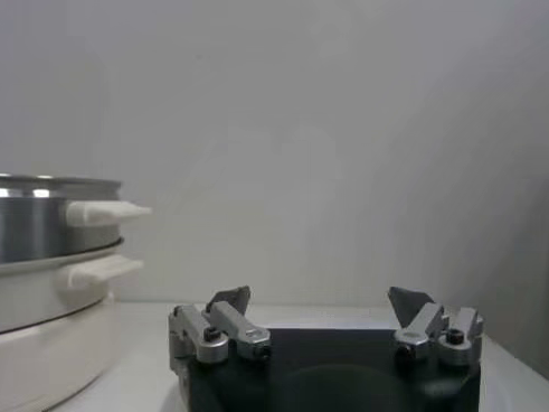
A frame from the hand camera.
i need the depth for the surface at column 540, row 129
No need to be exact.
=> The scene depth at the surface at column 540, row 129 is 669 millimetres.
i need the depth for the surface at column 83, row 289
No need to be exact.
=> The scene depth at the surface at column 83, row 289 is 375 millimetres.
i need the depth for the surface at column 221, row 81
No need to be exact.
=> The scene depth at the surface at column 221, row 81 is 695 millimetres.
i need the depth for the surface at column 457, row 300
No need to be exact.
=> The scene depth at the surface at column 457, row 300 is 700 millimetres.
